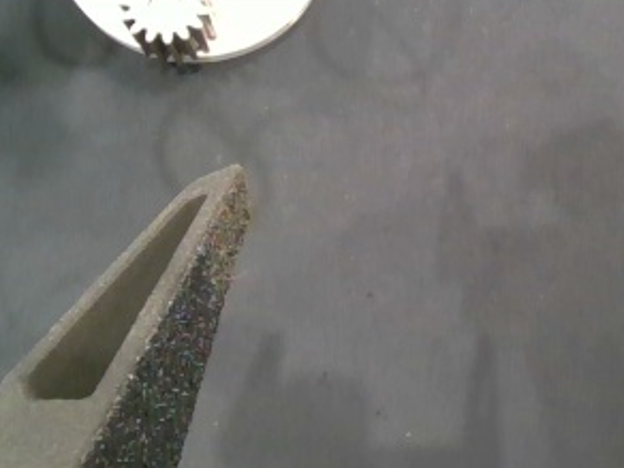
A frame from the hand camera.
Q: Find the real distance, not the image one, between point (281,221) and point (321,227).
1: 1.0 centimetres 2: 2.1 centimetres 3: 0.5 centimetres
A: 2
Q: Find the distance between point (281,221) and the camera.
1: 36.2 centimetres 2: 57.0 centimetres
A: 1
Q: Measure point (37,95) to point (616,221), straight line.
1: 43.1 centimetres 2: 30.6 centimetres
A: 2
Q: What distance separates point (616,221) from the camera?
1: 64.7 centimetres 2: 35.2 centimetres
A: 2
